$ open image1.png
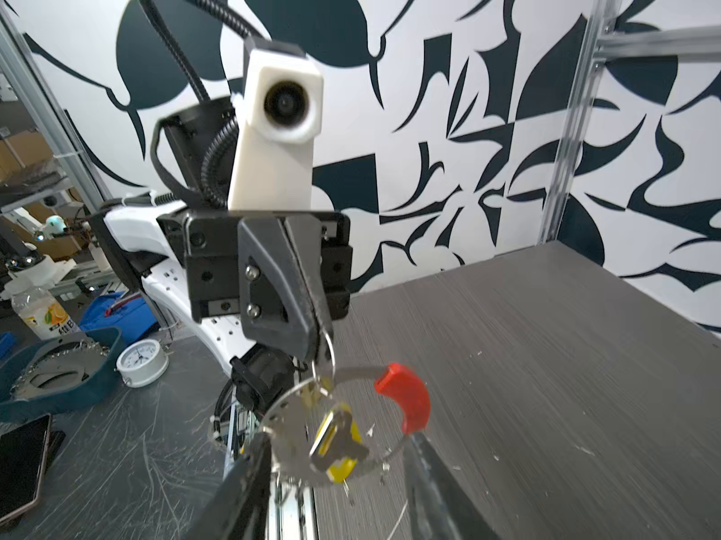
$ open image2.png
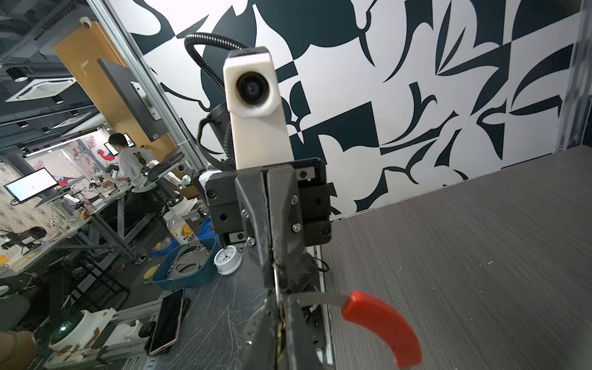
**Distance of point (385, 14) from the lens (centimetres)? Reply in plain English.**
Point (385, 14) lies at roughly 48.8 centimeters from the camera.

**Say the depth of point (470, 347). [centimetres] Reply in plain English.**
The camera is separated from point (470, 347) by 32.9 centimeters.

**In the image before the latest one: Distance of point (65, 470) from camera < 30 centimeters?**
no

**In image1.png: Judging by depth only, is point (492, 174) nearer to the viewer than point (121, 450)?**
no

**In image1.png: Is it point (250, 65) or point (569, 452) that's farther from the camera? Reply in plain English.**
Out of point (250, 65) and point (569, 452), the one further from the camera is point (569, 452).

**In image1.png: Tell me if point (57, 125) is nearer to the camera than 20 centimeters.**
no

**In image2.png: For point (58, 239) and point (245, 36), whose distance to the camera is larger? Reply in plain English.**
For point (58, 239) versus point (245, 36), the deeper object is point (58, 239).

